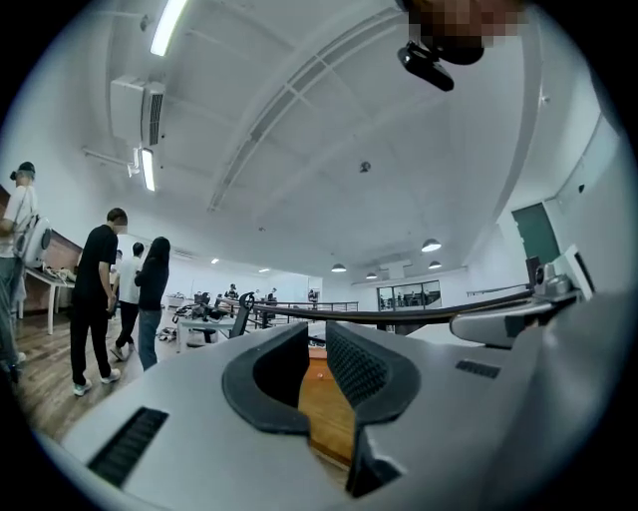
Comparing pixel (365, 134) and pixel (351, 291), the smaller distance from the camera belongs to pixel (365, 134).
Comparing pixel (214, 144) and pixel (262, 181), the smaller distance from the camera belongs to pixel (214, 144).
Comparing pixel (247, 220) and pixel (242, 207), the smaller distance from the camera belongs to pixel (242, 207).
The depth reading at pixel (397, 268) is 574 centimeters.
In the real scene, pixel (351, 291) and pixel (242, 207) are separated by 513 centimeters, point to point.
